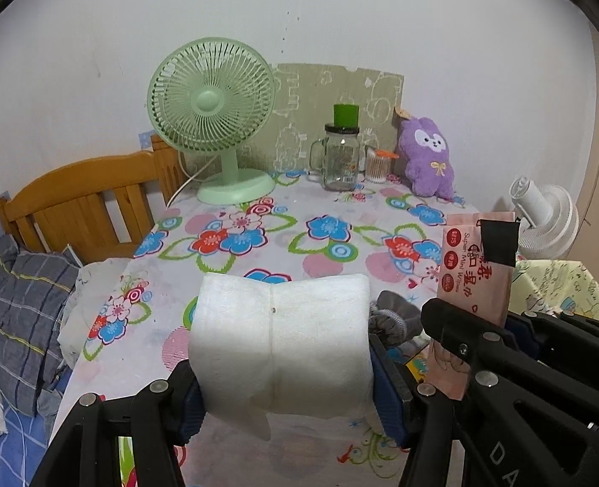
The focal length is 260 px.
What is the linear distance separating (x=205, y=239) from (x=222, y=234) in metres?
0.029

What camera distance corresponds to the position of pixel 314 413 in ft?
0.273

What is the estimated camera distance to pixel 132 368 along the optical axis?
0.659 ft

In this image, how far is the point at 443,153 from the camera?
1.744ft

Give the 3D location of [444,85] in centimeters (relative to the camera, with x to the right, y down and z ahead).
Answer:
(39.1, -43.8, 52.7)

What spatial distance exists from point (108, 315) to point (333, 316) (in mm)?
303

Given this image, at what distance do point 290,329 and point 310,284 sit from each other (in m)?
0.027

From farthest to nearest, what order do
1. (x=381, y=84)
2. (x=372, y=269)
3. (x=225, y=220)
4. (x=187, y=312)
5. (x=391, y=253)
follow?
(x=381, y=84)
(x=225, y=220)
(x=391, y=253)
(x=372, y=269)
(x=187, y=312)

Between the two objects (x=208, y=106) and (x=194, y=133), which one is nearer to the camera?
(x=208, y=106)

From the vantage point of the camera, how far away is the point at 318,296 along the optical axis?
0.368ft

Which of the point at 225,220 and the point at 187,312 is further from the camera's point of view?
the point at 225,220

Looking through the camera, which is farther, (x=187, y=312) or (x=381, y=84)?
(x=381, y=84)

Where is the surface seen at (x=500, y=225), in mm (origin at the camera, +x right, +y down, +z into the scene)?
(77, -9, 77)

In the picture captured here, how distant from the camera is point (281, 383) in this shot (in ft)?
0.260

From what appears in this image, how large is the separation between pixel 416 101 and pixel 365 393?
704 mm

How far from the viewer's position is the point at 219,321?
0.093 metres

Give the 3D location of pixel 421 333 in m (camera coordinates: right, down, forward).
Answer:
(0.121, 0.086, 0.225)

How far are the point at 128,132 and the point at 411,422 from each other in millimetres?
770

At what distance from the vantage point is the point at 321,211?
46.8 centimetres

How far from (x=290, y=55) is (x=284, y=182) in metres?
0.320

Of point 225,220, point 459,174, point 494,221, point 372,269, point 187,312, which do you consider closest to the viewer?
point 494,221

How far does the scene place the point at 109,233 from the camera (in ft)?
2.206

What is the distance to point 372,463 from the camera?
140mm
